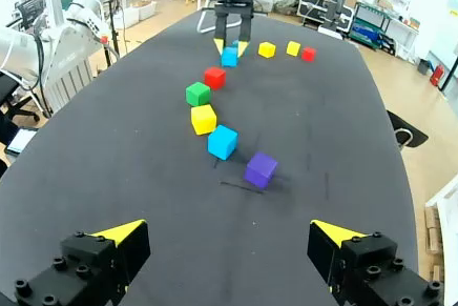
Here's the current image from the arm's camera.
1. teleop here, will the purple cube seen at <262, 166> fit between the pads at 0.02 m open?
nope
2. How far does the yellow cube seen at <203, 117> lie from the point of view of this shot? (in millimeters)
318 mm
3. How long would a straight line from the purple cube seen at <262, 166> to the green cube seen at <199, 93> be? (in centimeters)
17.3 cm
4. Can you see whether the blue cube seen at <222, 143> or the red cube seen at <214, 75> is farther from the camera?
the red cube
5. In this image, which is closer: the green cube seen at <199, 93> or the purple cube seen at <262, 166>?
the purple cube
